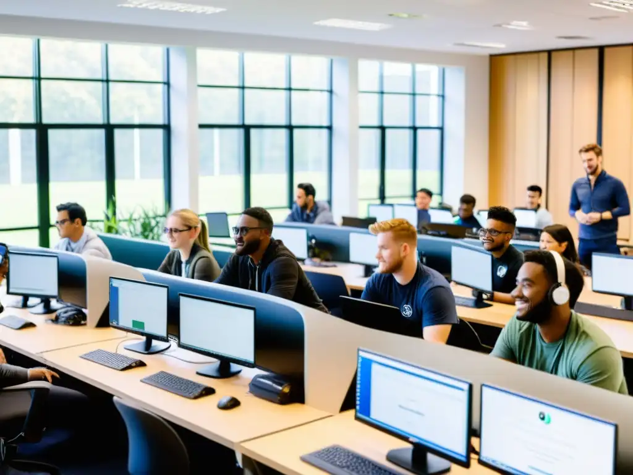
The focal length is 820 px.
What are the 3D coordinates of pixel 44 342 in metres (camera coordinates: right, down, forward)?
(-1.43, 0.55, 4.33)

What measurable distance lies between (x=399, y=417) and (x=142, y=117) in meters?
7.28

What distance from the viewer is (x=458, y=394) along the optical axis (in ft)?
7.98

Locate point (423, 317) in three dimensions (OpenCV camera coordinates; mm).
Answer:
(473, 355, 3648)

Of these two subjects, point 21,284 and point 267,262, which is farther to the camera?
point 21,284

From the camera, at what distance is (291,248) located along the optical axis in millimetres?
7320

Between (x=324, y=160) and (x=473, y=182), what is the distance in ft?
7.95

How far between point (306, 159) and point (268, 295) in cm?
747

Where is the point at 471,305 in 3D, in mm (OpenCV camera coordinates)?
(999, 435, 5281)

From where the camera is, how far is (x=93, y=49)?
8836 millimetres

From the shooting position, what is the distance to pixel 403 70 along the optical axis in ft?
38.5

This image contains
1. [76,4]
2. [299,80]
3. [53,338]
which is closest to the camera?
[53,338]

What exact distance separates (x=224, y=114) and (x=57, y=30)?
2404 mm

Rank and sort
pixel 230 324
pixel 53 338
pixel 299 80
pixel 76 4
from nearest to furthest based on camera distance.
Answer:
pixel 230 324 → pixel 53 338 → pixel 76 4 → pixel 299 80

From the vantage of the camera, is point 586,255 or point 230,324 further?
point 586,255

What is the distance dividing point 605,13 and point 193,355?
578 centimetres

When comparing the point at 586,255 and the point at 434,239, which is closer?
the point at 434,239

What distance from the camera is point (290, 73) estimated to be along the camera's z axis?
418 inches

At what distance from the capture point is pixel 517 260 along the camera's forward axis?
5.04m

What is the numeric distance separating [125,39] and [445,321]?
618 cm

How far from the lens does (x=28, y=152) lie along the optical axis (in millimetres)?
8508

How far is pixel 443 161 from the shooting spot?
40.7 feet

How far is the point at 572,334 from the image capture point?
2805 millimetres
